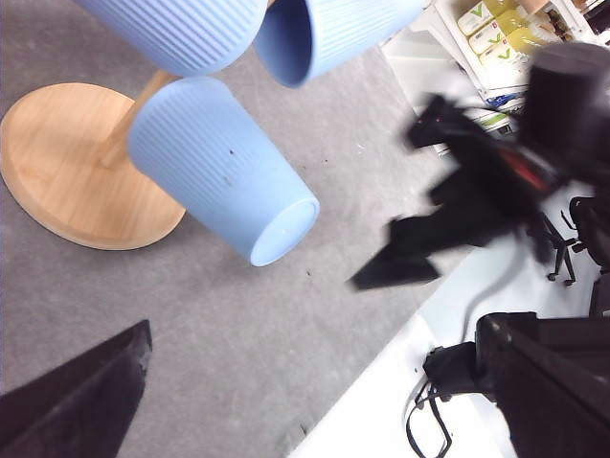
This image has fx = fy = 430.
how much behind the point at (574, 442) is the point at (56, 338)
Give it in cm. Return JSON.
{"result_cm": 22.7}
From where this photo was taken, how far away is the point at (289, 253)? Give it in cm. Return JSON.
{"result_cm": 49.0}
distance camera the point at (237, 346)
Give it in cm. Return JSON.
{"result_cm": 39.7}
Between the point at (206, 98) and the point at (410, 237), which is at greater depth? Return JSON.
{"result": "point at (410, 237)"}
Where along the depth axis is the point at (256, 192), counting from the camera? Give it in cm. Return JSON.
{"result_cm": 24.7}
The point at (256, 192) and the point at (574, 442): distance? Give it in cm. Return JSON.
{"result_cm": 19.5}
